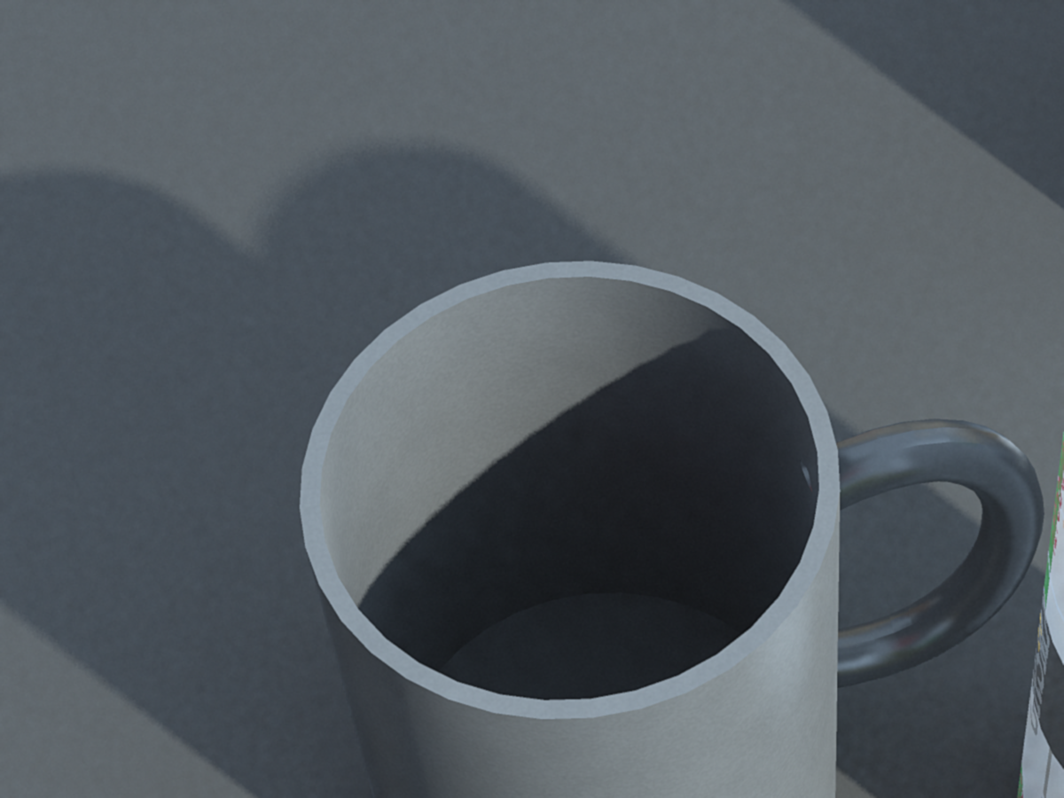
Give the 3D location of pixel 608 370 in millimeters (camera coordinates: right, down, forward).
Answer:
(12, -5, 487)

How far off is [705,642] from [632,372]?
7.3 centimetres

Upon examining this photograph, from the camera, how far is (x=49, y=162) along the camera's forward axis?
61.9 cm

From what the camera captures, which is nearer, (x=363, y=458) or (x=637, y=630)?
(x=363, y=458)

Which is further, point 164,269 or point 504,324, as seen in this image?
point 164,269

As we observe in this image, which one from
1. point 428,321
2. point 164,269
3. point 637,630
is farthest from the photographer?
point 164,269

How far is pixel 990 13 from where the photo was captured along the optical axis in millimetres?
622

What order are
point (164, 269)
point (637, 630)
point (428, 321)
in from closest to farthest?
point (428, 321)
point (637, 630)
point (164, 269)

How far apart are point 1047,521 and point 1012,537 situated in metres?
0.070

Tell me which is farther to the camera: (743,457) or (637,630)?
(637,630)

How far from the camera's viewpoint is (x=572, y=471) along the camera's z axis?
51.3 cm

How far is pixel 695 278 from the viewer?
1.937 feet

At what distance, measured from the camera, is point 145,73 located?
24.84 inches

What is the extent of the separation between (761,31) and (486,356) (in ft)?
0.555

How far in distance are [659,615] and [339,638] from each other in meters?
0.110

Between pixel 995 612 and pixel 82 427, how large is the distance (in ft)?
0.605

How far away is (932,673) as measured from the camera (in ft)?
1.765

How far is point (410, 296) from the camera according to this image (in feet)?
1.946

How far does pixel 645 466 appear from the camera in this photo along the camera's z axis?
20.08 inches

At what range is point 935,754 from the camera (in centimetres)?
52.9

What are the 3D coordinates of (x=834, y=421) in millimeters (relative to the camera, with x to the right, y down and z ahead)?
(57, 4, 569)

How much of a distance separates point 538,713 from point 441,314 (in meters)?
0.072

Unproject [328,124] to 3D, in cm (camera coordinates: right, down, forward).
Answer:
(-4.2, -5.6, 61.9)
